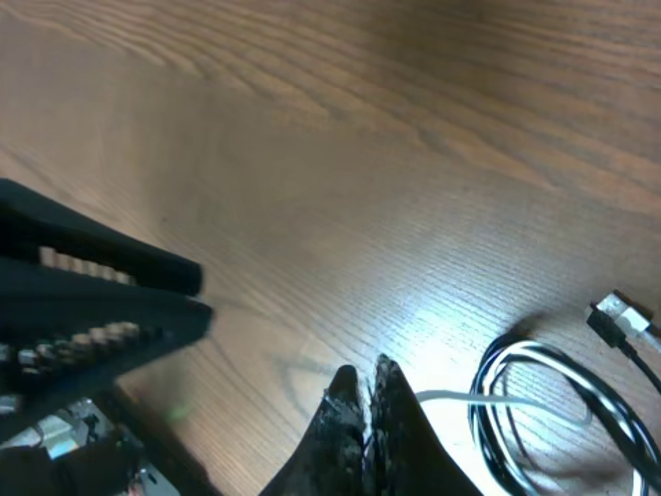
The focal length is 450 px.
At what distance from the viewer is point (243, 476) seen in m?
0.44

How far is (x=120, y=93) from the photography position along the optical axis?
0.52m

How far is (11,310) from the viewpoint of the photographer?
127mm

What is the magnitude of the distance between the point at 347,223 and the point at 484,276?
0.374 ft

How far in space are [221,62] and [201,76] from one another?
2.8 centimetres

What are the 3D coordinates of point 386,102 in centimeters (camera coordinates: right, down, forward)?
(4.2, -10.8, 33.1)

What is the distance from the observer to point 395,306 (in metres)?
0.33

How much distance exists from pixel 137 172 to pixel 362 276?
30.9cm

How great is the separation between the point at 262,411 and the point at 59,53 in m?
0.53

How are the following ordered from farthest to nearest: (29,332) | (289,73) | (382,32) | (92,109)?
1. (92,109)
2. (289,73)
3. (382,32)
4. (29,332)

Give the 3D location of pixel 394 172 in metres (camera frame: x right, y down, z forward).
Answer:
(0.048, -0.056, 0.330)

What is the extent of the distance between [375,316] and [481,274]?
0.293ft

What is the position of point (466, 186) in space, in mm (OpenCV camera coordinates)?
(93, -42, 299)

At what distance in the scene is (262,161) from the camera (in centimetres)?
40.4

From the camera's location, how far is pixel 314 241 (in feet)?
1.23

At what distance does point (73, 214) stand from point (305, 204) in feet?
0.74

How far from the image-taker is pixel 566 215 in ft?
0.87

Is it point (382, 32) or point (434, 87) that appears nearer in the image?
point (434, 87)

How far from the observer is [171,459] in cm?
49.1

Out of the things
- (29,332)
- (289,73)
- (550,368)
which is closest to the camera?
(29,332)

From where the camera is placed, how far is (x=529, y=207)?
0.28 m

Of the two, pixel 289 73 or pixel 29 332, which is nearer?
pixel 29 332

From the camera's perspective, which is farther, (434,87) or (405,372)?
(405,372)
